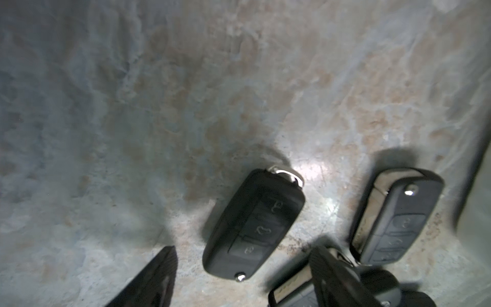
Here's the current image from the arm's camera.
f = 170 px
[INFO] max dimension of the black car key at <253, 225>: 6.8 centimeters
